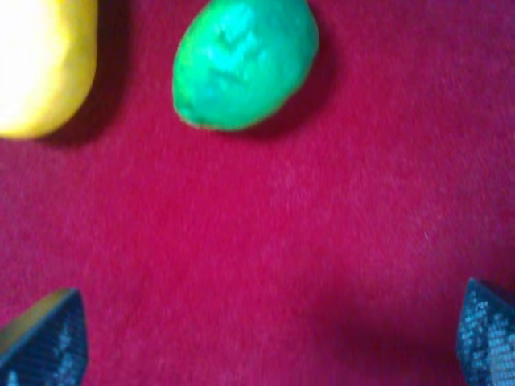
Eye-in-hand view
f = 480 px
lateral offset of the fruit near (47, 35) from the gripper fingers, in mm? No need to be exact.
Left: 102 millimeters.
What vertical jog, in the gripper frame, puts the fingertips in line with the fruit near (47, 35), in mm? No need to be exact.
Up: 56 millimeters.
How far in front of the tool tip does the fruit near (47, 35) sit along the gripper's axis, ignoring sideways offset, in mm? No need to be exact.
143 millimeters.
